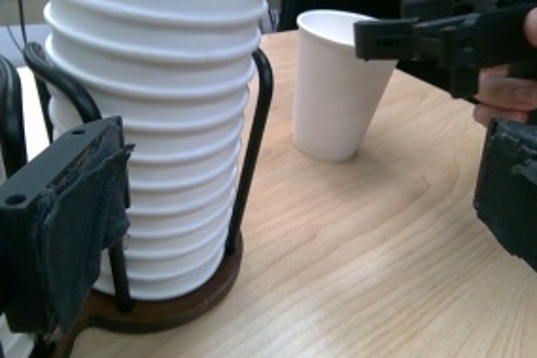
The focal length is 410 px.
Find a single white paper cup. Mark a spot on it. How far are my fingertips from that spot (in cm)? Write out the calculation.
Where the fingertips would meet: at (295, 158), depth ≈ 11.4 cm
Single white paper cup: at (337, 82), depth ≈ 31.0 cm
Ahead = object depth - fingertip depth = 31.0 - 11.4 = 19.6 cm
Right of the fingertips ≈ 4.8 cm
Down from the fingertips ≈ -4.4 cm
Total distance = √(ahead² + right² + down²) = √(19.6² + 4.8² + (-4.4)²) = 20.7 cm
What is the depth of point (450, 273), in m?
0.262
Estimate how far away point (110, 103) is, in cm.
14.9
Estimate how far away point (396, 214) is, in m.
0.305
